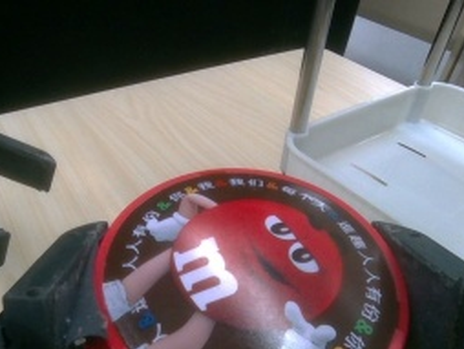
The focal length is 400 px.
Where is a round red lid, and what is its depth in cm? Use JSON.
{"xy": [245, 293], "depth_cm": 7.8}
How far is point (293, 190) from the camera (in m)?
0.098
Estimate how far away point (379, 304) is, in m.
0.078
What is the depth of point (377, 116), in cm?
34.8
